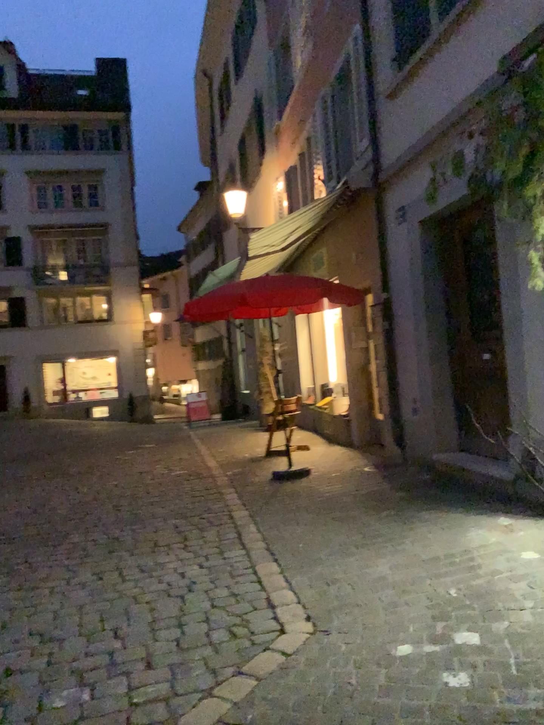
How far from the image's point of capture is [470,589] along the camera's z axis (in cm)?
302

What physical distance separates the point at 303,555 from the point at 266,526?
71 cm

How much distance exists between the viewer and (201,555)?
13.3 ft

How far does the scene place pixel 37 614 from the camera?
3291mm

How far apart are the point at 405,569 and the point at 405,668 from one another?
3.29 feet

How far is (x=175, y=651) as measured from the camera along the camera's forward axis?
276 cm

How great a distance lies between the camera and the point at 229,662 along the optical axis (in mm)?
2619

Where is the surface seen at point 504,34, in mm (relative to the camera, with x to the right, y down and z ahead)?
(1589, -2182, 4098)

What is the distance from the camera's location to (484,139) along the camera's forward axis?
3826 millimetres

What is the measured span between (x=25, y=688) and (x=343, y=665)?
1.34 meters

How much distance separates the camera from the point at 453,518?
4.11 m

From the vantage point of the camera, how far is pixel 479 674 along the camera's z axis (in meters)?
2.30

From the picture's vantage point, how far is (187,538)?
444 cm

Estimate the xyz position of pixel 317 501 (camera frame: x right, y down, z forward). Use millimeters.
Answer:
(386, 1217, 4996)

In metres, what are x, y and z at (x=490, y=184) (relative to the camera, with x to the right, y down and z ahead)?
(1.38, -1.07, 3.78)
